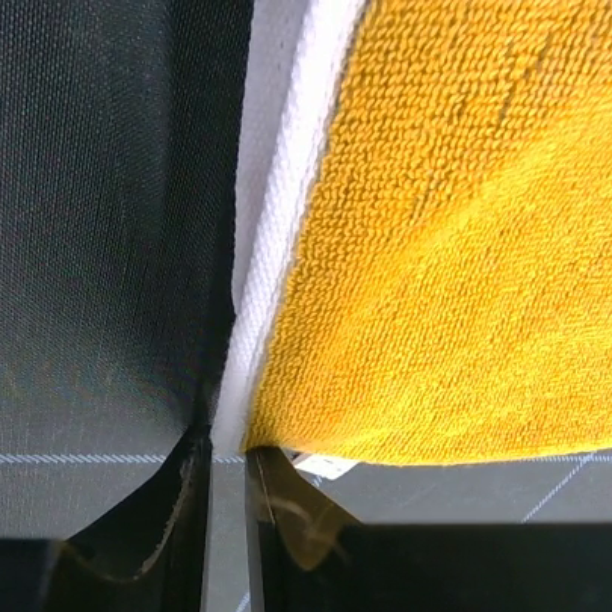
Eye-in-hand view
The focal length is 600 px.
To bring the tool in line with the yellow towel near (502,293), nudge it right.
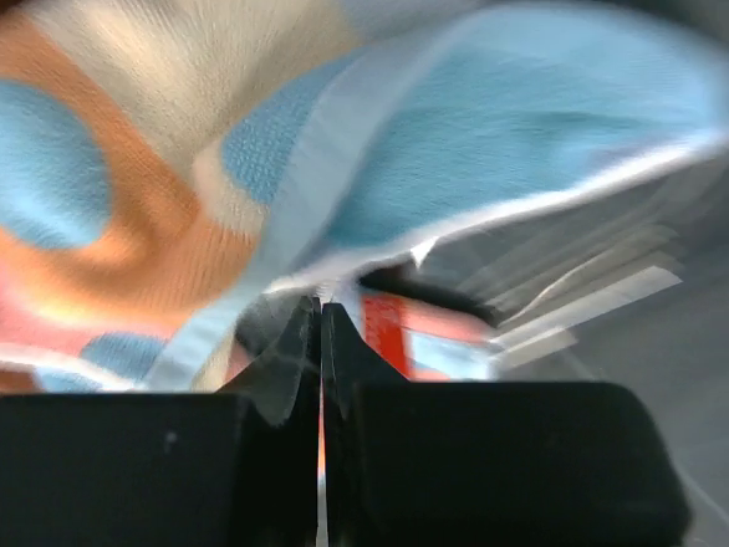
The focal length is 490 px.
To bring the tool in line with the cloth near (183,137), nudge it left.
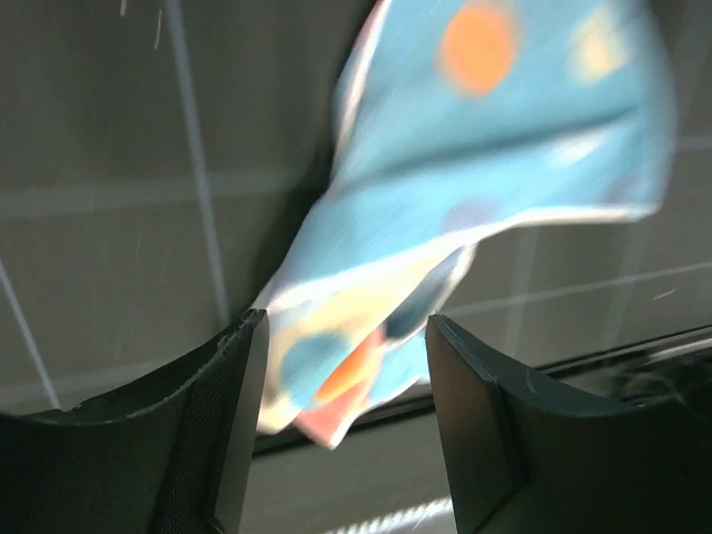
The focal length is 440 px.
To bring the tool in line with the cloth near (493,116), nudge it right.
